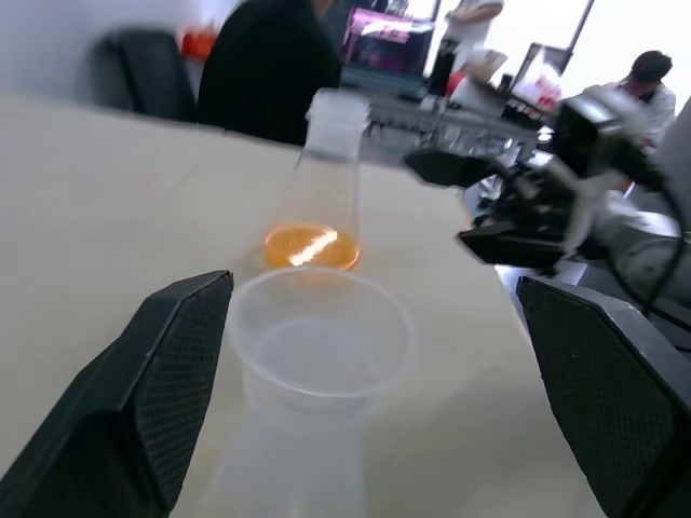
The scene depth at pixel (554, 178) is 28.0 centimetres.
In this image, the depth of pixel (157, 486) is roughly 6.2 centimetres.
Of pixel (211, 364) and pixel (445, 161), the more remote from the camera is pixel (445, 161).
Along the camera's viewing axis, pixel (189, 360) is 7.4 centimetres out.
Pixel (211, 364) lies at a distance from pixel (554, 178) of about 26.5 centimetres.
Pixel (561, 393) is at a depth of 8.1 centimetres.
The depth of pixel (444, 168) is 31.9 centimetres.
